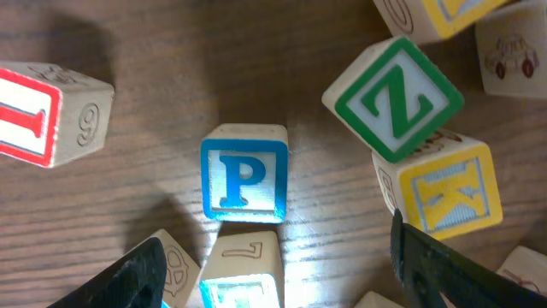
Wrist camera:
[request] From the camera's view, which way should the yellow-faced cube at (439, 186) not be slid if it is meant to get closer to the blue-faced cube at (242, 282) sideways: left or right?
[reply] right
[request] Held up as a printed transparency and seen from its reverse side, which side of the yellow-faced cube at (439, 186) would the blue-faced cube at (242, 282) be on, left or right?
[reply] right
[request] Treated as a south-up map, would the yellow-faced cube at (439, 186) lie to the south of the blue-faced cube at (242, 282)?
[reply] yes
